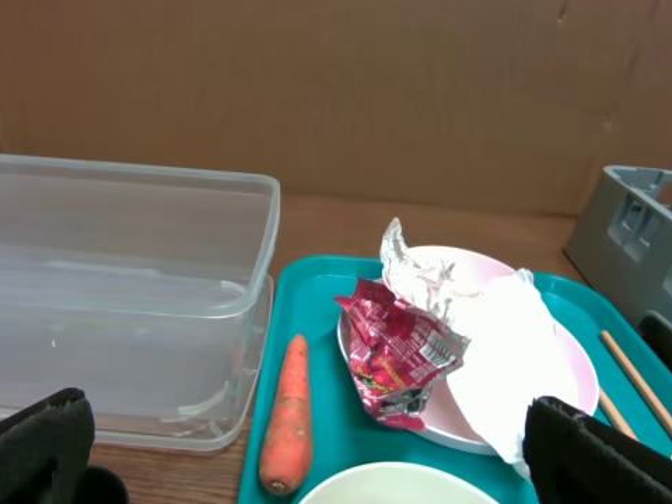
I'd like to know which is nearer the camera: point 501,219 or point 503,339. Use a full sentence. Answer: Of point 503,339 and point 501,219, the one nearer the lens is point 503,339.
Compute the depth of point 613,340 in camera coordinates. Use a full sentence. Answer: Looking through the camera, point 613,340 is about 15.4 inches away.
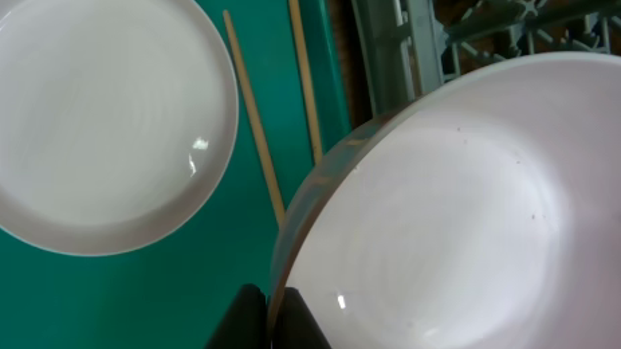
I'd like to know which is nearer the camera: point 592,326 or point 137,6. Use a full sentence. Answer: Of point 137,6 and point 592,326, the one nearer the lens is point 592,326.
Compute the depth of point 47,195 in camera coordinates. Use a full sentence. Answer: Looking through the camera, point 47,195 is about 10.8 inches away.
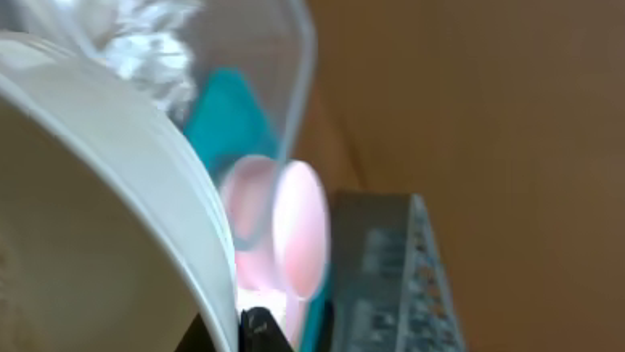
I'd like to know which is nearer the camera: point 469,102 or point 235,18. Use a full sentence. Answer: Of point 235,18 and point 469,102, the one nearer the lens is point 235,18.
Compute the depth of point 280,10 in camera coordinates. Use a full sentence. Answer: Looking through the camera, point 280,10 is about 13.9 inches away.
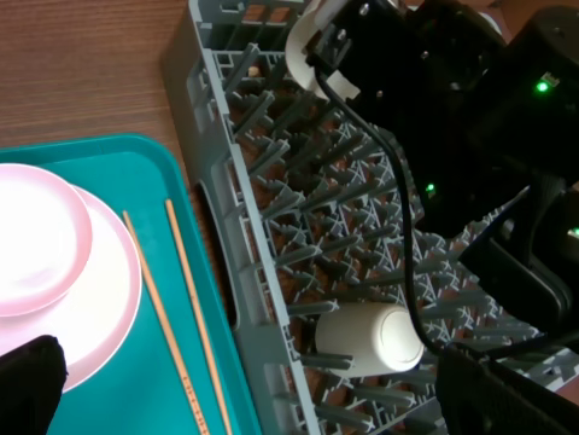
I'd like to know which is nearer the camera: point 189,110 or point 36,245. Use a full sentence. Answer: Of point 36,245 and point 189,110, the one nearer the lens is point 36,245.
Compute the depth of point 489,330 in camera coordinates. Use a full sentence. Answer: Looking through the camera, point 489,330 is about 21.3 inches away.
